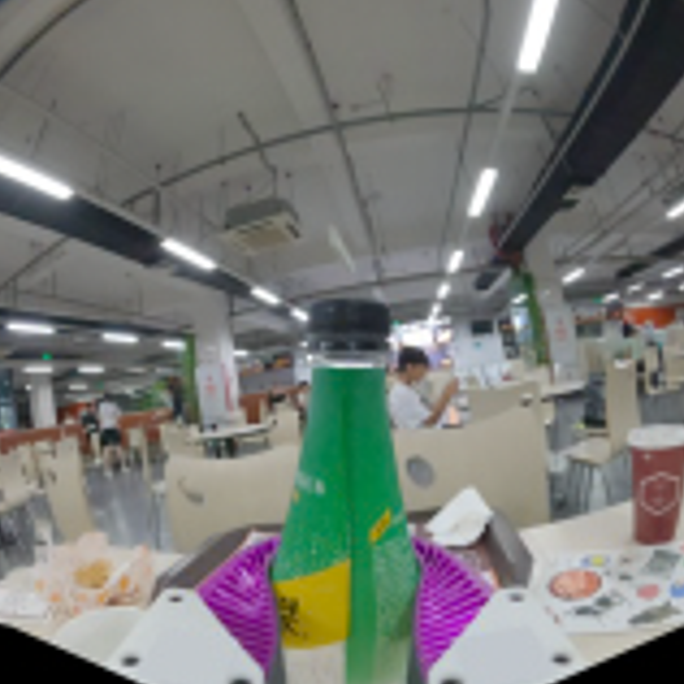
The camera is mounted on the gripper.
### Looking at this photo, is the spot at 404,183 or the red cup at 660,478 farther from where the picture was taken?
spot at 404,183

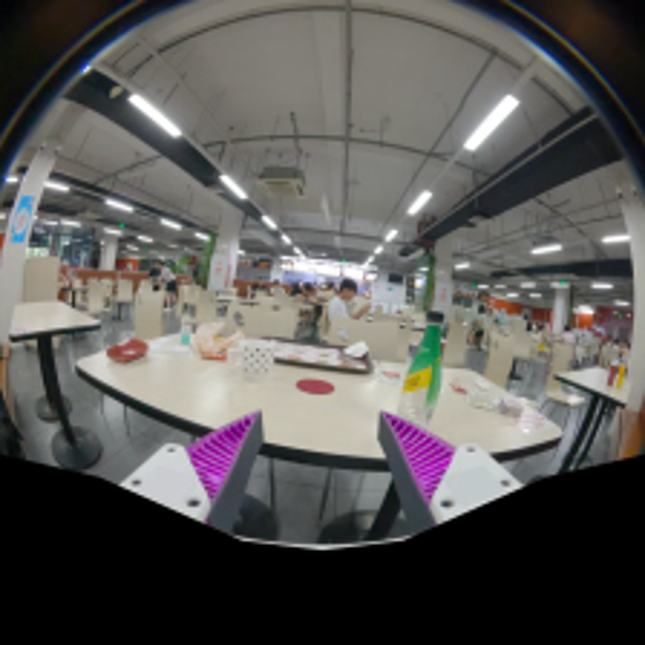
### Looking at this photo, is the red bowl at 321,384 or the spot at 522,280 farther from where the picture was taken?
spot at 522,280

